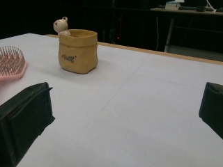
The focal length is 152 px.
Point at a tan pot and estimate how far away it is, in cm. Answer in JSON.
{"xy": [77, 51], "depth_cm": 29.4}
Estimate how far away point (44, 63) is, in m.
0.36
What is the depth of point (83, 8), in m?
1.29
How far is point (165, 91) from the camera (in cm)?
26.8
